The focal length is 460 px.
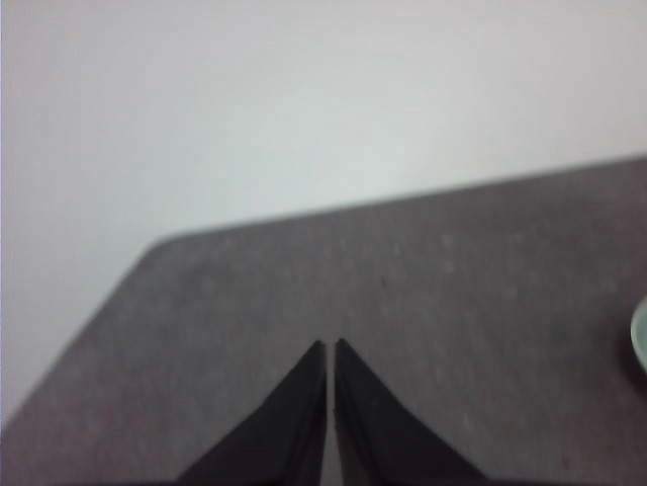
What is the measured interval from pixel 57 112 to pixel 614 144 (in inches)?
33.04

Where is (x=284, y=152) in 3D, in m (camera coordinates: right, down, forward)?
(-0.071, -0.140, 0.706)

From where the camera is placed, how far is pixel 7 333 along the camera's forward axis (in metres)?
0.79

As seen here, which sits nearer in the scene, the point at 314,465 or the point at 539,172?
the point at 314,465

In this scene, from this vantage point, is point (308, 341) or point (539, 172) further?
point (539, 172)

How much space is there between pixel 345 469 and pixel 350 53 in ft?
2.08

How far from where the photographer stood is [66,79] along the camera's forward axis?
65.0cm

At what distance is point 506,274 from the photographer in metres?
0.48

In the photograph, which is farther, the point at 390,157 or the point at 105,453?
the point at 390,157

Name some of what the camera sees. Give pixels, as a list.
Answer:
- plate (642, 339)

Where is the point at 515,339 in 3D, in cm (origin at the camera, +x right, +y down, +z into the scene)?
(15.4, 8.0, 38.6)

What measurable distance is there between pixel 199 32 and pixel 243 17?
2.51 inches

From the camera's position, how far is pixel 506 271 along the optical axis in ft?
1.60

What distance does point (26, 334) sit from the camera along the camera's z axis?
79.7 centimetres

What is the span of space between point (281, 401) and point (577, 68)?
2.416ft

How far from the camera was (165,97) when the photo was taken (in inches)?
26.32

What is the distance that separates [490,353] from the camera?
0.37 meters

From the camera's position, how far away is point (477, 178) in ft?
2.40
